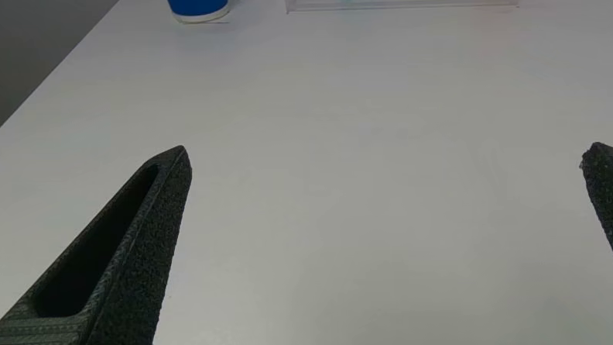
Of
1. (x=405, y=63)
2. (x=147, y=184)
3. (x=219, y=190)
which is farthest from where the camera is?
(x=405, y=63)

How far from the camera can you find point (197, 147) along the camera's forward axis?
368 mm

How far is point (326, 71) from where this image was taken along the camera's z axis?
0.431 meters

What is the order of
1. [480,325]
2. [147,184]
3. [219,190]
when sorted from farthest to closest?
1. [219,190]
2. [480,325]
3. [147,184]

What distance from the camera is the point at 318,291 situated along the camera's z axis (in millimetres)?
264

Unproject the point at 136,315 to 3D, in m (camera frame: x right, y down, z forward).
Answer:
(-0.029, 0.025, 0.090)

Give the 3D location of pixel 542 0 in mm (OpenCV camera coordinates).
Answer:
(252, -183, 508)

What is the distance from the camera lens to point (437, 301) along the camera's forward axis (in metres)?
0.251

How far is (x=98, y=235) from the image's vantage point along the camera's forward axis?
0.092 metres

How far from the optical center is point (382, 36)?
0.472 meters

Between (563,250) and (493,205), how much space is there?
0.048 meters

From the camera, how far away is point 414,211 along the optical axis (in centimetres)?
29.9

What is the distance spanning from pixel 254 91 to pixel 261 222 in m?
0.150

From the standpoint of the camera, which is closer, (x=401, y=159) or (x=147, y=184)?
(x=147, y=184)

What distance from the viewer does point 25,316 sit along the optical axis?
0.077m

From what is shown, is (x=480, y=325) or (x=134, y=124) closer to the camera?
(x=480, y=325)

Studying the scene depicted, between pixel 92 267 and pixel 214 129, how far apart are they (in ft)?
0.982

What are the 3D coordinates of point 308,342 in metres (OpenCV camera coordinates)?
(0.001, 0.082, 0.243)

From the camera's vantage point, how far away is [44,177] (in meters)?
0.362

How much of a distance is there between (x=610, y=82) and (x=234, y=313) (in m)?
0.341

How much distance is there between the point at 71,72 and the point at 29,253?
0.220m

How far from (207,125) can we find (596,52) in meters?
0.341

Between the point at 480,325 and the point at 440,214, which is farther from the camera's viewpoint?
the point at 440,214
